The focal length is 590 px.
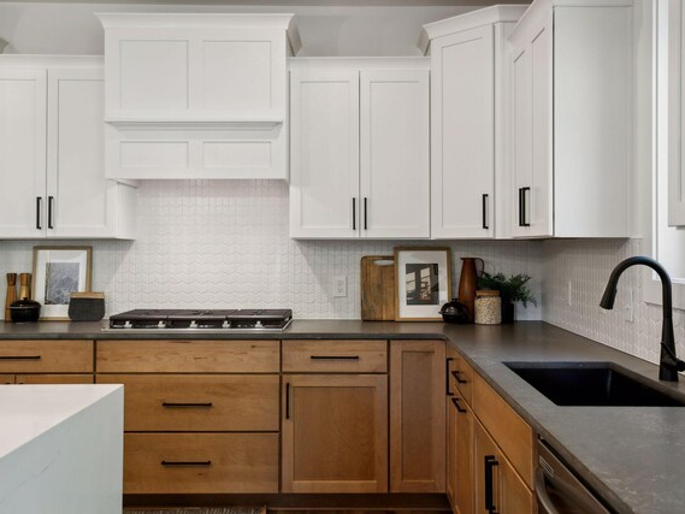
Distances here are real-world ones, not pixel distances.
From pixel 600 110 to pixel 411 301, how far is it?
1.50 metres

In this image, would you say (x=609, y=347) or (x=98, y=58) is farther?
(x=98, y=58)

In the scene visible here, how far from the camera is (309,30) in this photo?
138 inches

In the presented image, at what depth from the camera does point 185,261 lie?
3.48 m

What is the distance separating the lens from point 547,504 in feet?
4.16

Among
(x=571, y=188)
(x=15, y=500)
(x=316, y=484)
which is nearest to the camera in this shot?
(x=15, y=500)

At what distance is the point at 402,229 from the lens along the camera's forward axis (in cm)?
313

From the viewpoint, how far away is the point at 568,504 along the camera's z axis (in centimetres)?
120

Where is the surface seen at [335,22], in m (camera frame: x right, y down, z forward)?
(-0.04, -1.39, 3.49)

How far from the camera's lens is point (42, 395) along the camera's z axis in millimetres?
1556

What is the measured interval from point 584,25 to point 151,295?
2.64m

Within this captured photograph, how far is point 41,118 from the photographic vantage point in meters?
3.20

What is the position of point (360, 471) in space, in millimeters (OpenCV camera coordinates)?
(89, 1048, 2880)

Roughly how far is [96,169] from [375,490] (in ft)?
7.29

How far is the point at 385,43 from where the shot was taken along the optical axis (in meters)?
3.49

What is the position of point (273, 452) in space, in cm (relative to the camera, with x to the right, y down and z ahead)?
(-33, 95, 288)

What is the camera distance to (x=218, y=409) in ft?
9.44

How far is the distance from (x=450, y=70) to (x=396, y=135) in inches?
16.8

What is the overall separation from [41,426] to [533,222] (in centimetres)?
199

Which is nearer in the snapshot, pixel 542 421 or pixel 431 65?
pixel 542 421

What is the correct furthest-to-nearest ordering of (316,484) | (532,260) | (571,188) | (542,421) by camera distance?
(532,260) > (316,484) > (571,188) > (542,421)

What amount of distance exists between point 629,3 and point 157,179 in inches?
98.5

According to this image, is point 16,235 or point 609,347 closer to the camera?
point 609,347
